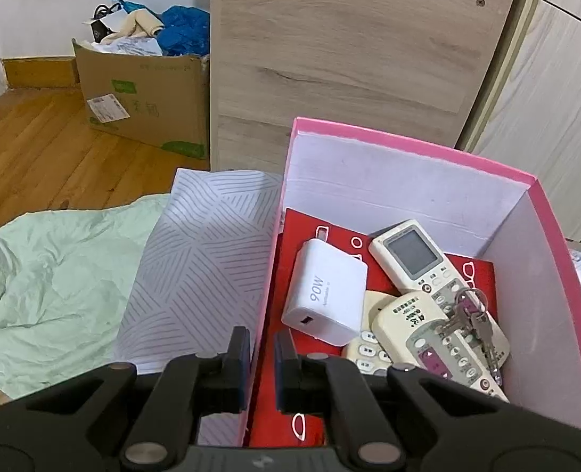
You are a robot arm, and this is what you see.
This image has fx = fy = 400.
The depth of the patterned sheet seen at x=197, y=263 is 308 mm.
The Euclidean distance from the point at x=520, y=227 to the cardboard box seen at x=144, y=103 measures 779 mm.
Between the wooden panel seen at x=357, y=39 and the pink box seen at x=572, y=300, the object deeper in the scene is the wooden panel.
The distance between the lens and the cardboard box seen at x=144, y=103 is 805 mm.
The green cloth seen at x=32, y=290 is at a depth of 587 mm.
